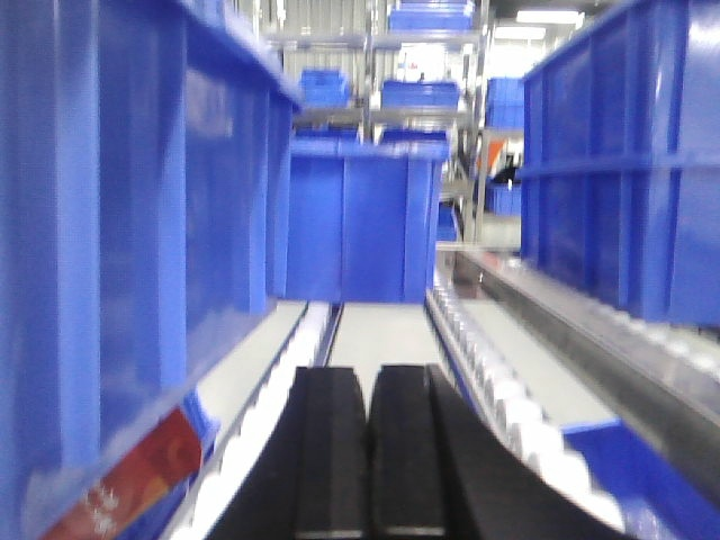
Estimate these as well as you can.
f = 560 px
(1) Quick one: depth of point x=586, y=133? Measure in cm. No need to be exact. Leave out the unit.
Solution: 70
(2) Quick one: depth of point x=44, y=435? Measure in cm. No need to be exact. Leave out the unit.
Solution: 17
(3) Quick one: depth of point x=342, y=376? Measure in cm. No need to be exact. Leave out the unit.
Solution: 10
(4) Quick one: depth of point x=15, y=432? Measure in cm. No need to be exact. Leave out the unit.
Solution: 16
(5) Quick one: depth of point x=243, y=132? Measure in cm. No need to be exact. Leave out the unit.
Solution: 36
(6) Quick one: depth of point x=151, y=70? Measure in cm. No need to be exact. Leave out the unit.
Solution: 22
